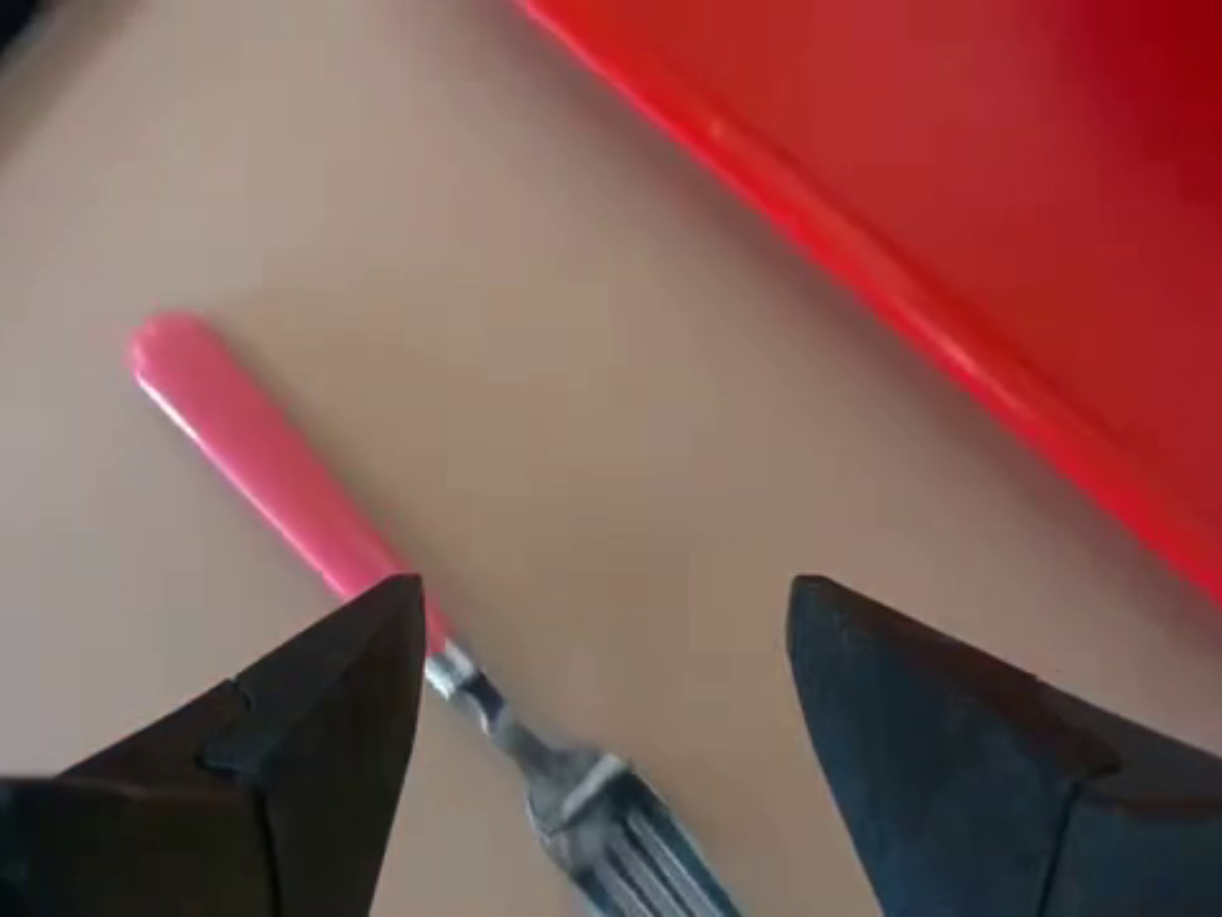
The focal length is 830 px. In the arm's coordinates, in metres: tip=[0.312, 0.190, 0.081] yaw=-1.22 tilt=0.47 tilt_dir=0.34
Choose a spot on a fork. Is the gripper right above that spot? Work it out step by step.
Fork: at (614, 839)
Spot straight below the gripper: (580, 593)
Error right in the image ≈ 0.006 m
Error up in the image ≈ -0.053 m
Image right, in the arm's axes = (cos(yaw), sin(yaw)) = (cos(-1.22), sin(-1.22)) = (0.344, -0.939)
Image up, in the arm's axes = (-sin(yaw), cos(yaw)) = (0.939, 0.344)
Move = error right × image right + error up × image up = 0.006 × (0.344, -0.939) + (-0.053) × (0.939, 0.344) = (-0.048, -0.024) m
Target = tip + move = (0.312, 0.190) + (-0.048, -0.024) = (0.264, 0.166) m
Length of the move = √((-0.048)² + (-0.024)²) = 0.054 m
Lined up (within 0.02 m)? 0.054 ≥ 0.02, so no
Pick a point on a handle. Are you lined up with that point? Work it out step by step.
Handle: at (197, 380)
Spot straight below the gripper: (580, 593)
Error right in the image ≈ -0.087 m
Error up in the image ≈ 0.049 m
Image right, in the arm's axes = (cos(yaw), sin(yaw)) = (cos(-1.22), sin(-1.22)) = (0.344, -0.939)
Image up, in the arm's axes = (-sin(yaw), cos(yaw)) = (0.939, 0.344)
Move = error right × image right + error up × image up = -0.087 × (0.344, -0.939) + 0.049 × (0.939, 0.344) = (0.016, 0.099) m
Target = tip + move = (0.312, 0.190) + (0.016, 0.099) = (0.328, 0.289) m
Length of the move = √(0.016² + 0.099²) = 0.100 m
Lined up (within 0.02 m)? 0.100 ≥ 0.02, so no
